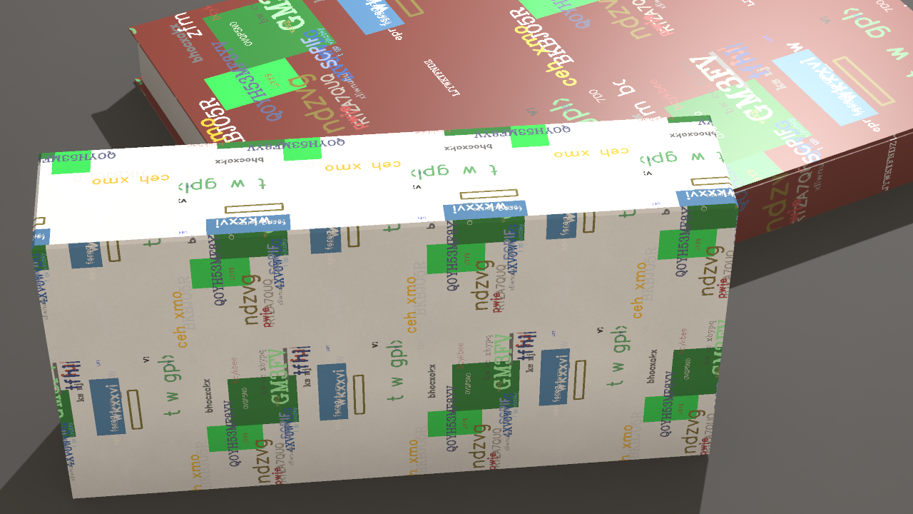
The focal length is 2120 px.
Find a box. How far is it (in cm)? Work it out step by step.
Location: (384, 303)
Endpoints: (44, 326), (729, 286)
Apparent span = √((729 - 44)² + (326 - 286)²) = 686 px
Actual span ≈ 17.5 cm
Distance from the camera = focal length × actual span / apparent span = 2120 × 17.5 / 686 = 54.1 cm
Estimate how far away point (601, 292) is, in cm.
54.7
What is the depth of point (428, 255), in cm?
53.3
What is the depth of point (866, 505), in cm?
57.8
